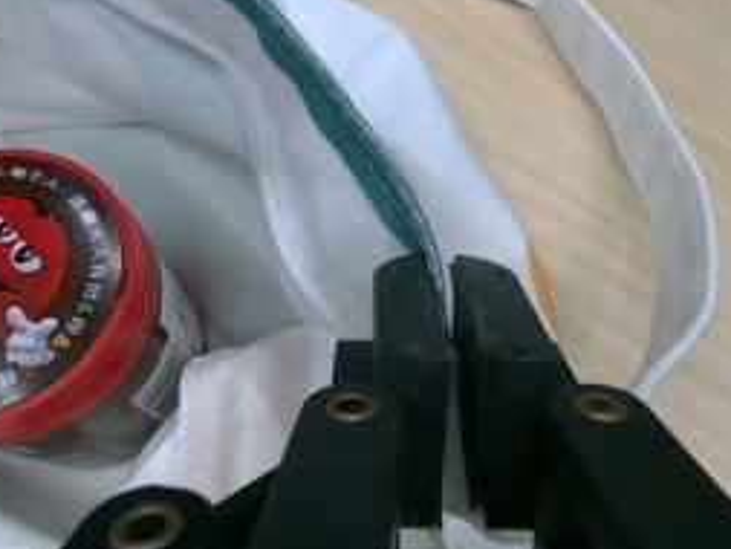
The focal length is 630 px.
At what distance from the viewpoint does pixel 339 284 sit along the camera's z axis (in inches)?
4.55

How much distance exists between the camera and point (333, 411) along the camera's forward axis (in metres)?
0.071

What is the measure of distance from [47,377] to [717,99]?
10.33 inches

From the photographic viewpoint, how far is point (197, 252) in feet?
0.712

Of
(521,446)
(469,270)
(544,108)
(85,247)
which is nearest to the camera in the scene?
(521,446)

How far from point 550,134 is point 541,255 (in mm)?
53

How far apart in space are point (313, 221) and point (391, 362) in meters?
0.043

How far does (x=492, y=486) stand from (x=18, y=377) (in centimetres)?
9.7

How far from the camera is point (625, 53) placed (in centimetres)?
24.1

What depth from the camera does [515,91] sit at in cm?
25.3

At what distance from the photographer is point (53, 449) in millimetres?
147

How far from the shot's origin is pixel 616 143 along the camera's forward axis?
9.61 inches

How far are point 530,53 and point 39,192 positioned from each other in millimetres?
200

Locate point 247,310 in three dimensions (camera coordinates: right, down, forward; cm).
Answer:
(-3.9, 1.2, 20.8)

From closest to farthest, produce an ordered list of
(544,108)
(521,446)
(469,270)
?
1. (521,446)
2. (469,270)
3. (544,108)

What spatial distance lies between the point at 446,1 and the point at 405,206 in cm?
19.9

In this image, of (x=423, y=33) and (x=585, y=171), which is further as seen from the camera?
(x=423, y=33)

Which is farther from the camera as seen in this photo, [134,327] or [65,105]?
[65,105]

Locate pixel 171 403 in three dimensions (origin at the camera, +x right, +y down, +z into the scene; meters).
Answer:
(-0.051, 0.034, 0.168)

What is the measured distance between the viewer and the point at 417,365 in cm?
7.7

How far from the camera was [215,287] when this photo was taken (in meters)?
0.212

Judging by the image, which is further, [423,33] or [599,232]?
[423,33]

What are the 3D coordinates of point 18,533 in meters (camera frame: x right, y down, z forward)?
(-0.096, 0.072, 0.177)
